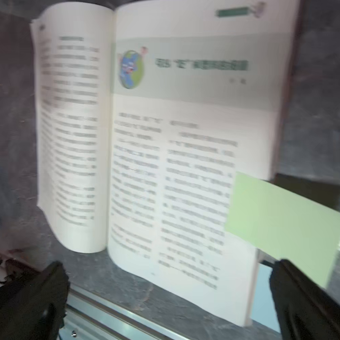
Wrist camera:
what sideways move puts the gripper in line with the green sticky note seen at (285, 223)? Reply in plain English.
It comes to 0.092 meters right.

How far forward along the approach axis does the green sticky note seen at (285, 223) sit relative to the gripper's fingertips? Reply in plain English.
The green sticky note seen at (285, 223): 0.072 meters.

